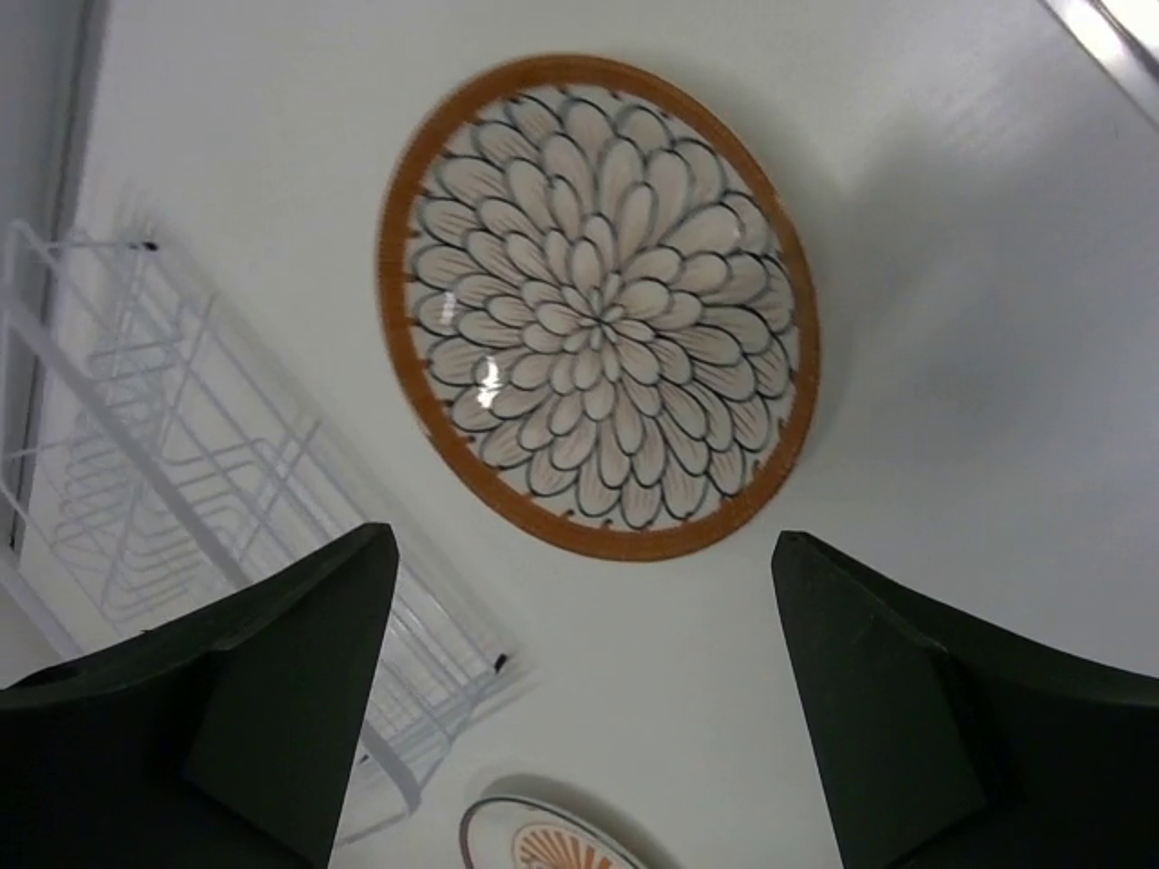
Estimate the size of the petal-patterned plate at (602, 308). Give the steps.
Real size: about 20.2 cm
Opposite edges: (482, 76), (715, 540)
Apparent size = sqrt((715 - 482)^2 + (540 - 76)^2) = 519 px
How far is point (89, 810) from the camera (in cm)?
6.0
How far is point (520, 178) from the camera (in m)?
0.301
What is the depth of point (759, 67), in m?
0.245
